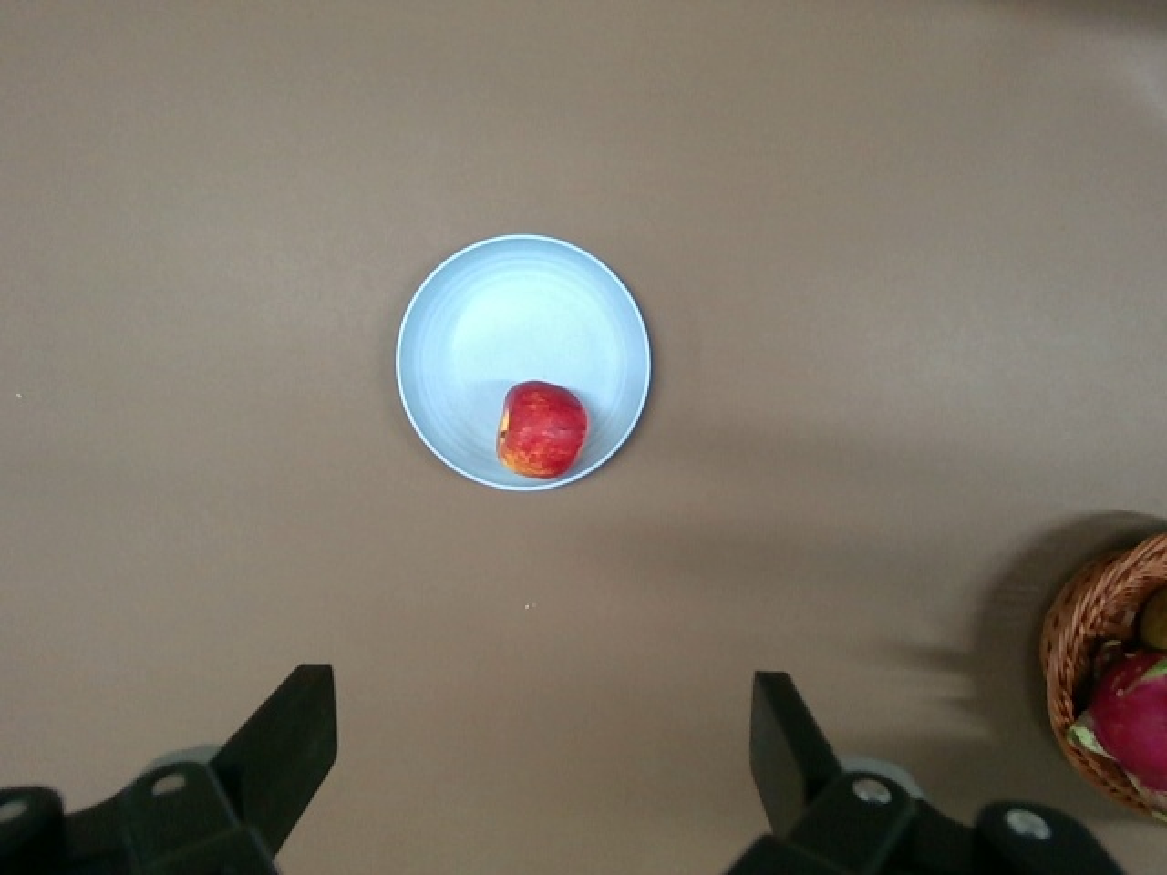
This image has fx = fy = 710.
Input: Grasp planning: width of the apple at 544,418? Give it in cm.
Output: 6.1 cm
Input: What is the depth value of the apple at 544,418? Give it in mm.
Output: 506 mm
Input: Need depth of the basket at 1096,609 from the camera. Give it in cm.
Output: 53.7 cm
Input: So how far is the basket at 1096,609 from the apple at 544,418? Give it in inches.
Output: 17.6 in
